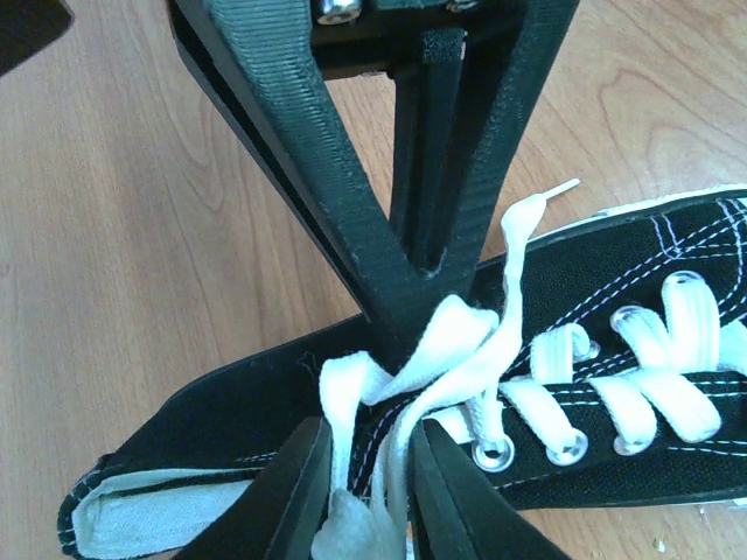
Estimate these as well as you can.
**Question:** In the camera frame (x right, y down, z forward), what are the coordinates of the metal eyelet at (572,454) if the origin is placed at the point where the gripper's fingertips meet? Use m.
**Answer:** (0.046, 0.006, 0.010)

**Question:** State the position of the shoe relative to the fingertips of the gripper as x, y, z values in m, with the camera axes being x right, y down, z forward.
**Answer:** (0.057, -0.008, 0.008)

